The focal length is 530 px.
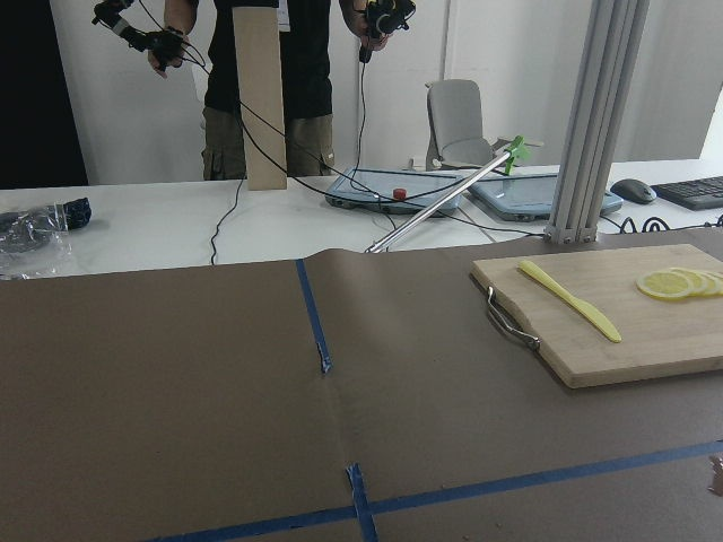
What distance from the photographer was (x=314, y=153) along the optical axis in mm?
1622

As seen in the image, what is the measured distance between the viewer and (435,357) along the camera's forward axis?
0.52 m

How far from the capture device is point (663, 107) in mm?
2369

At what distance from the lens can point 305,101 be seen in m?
1.55

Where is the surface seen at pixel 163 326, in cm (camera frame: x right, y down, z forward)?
(-21.1, 5.6, 55.7)

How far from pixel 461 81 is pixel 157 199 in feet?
4.60

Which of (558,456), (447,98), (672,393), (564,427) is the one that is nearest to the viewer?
(558,456)

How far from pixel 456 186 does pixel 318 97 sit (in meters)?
0.66

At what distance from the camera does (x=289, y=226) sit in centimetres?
106.7

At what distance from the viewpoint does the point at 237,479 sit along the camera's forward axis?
0.38 m

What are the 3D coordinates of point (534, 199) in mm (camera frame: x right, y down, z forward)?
(383, -166, 1166)

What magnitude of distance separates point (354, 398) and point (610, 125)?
1.606ft

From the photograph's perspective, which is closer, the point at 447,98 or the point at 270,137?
the point at 270,137

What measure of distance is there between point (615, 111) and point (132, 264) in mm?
782

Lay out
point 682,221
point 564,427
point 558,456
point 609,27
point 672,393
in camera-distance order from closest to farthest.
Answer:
point 558,456
point 564,427
point 672,393
point 609,27
point 682,221

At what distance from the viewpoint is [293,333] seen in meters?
0.55

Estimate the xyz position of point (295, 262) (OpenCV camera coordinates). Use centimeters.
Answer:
(-8.8, -1.5, 69.3)

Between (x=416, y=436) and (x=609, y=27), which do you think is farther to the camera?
(x=609, y=27)

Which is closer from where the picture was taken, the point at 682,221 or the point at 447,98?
the point at 682,221

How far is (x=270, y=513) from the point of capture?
1.180ft

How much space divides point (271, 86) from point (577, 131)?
2.349 feet

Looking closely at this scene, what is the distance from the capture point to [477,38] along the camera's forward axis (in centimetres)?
248.8

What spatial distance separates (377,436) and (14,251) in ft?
2.55
